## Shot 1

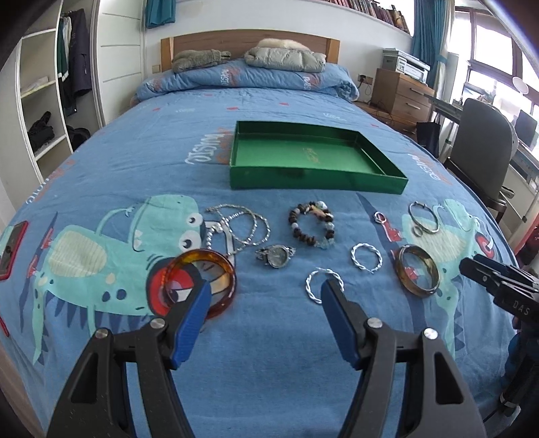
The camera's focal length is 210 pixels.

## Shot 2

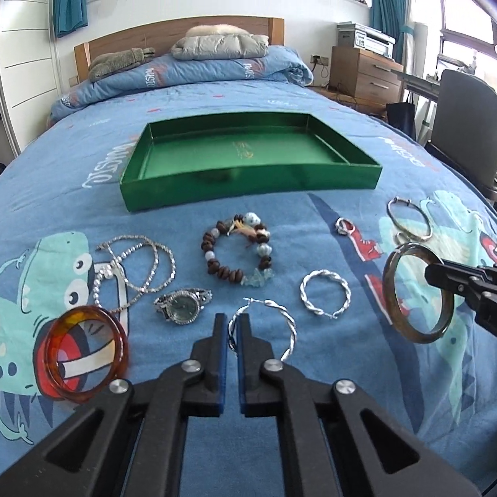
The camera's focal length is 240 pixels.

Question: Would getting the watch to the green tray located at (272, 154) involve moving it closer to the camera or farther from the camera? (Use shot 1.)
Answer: farther

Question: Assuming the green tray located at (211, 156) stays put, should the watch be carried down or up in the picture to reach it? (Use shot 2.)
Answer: up

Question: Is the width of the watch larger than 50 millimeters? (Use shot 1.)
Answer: no

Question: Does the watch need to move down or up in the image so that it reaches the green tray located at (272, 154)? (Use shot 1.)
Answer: up

